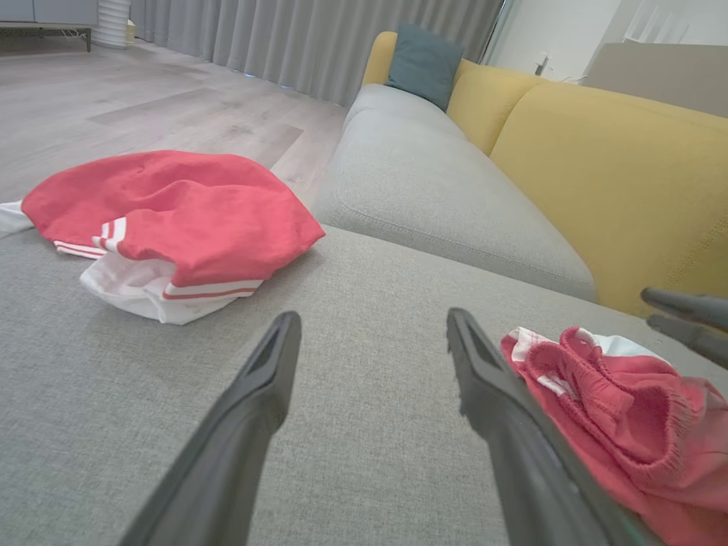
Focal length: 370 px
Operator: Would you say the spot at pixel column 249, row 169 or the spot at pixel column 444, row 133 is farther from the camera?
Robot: spot at pixel column 444, row 133
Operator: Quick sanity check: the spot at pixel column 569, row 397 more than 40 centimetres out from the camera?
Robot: no
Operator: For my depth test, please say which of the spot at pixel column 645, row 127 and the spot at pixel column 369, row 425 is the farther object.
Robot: spot at pixel column 645, row 127
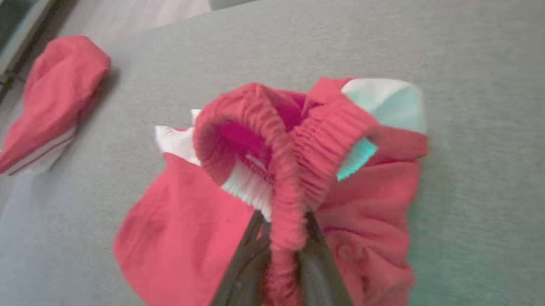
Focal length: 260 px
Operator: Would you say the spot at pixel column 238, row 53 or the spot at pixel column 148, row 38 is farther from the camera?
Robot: spot at pixel column 148, row 38
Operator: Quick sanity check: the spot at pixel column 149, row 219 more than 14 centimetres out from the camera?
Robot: yes
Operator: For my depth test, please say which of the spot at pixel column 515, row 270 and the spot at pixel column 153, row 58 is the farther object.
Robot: spot at pixel column 153, row 58
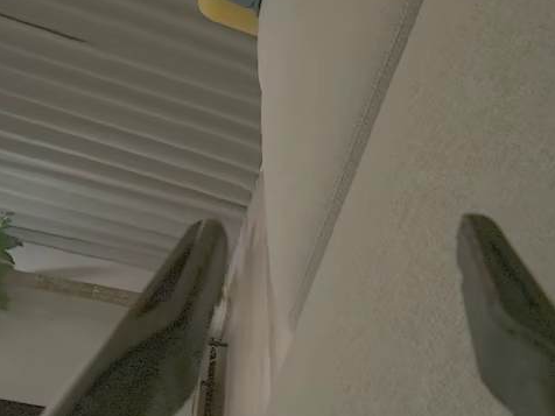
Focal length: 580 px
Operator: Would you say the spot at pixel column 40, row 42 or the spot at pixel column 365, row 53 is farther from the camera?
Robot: spot at pixel column 40, row 42
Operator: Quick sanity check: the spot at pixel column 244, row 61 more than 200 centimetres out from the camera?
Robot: yes
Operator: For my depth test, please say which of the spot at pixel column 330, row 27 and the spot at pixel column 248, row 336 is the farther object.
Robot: spot at pixel column 248, row 336
